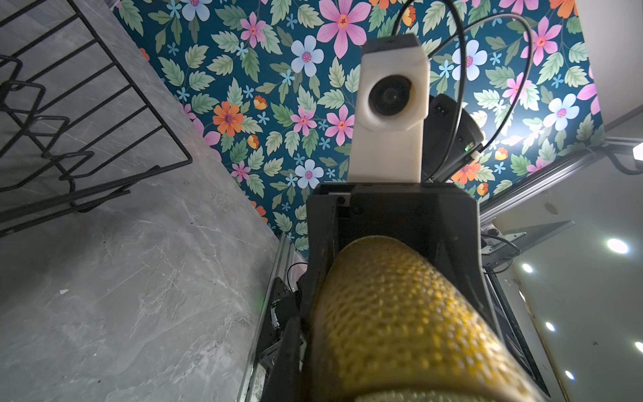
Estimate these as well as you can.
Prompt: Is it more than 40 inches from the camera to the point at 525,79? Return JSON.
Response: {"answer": false}

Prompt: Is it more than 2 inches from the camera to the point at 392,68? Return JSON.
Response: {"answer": true}

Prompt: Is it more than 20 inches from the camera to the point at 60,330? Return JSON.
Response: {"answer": false}

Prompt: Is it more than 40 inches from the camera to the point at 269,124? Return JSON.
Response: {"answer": false}

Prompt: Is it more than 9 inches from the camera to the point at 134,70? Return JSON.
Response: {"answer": true}

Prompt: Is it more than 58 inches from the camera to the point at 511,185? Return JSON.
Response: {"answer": false}

